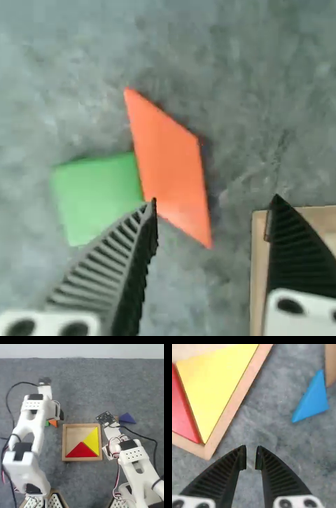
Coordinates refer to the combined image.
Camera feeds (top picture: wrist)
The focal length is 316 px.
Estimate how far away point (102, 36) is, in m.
0.125
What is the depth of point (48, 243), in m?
0.146
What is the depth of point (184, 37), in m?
0.127
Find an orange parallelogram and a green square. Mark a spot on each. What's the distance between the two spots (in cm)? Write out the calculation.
Orange parallelogram: at (169, 163), depth: about 12.8 cm
Green square: at (96, 195), depth: about 13.3 cm
Offset across the image: about 3.4 cm
Depth offset = 13.3 - 12.8 = 0.5 cm
Distance = sqrt(offset across the image^2 + depth offset^2) = sqrt(3.4^2 + 0.5^2) = 3.4 cm
